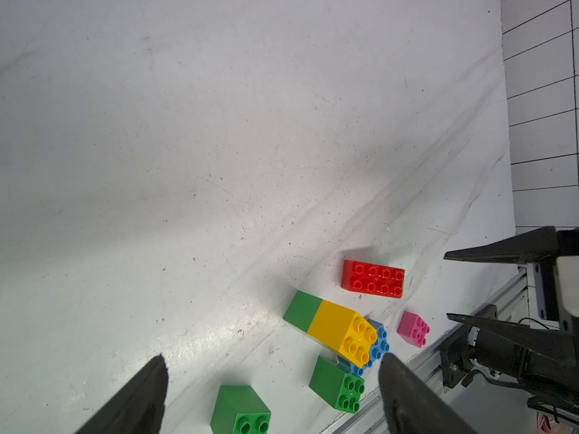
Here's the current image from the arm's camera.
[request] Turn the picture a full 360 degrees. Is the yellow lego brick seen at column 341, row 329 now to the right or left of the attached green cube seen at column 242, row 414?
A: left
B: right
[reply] B
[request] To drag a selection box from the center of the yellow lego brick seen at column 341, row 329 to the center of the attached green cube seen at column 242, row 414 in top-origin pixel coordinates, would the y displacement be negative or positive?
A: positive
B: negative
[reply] A
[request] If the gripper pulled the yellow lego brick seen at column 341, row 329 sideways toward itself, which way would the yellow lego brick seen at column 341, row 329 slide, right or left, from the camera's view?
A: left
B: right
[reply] A
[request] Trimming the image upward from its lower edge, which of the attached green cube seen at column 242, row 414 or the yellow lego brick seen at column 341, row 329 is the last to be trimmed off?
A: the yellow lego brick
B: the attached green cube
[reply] A
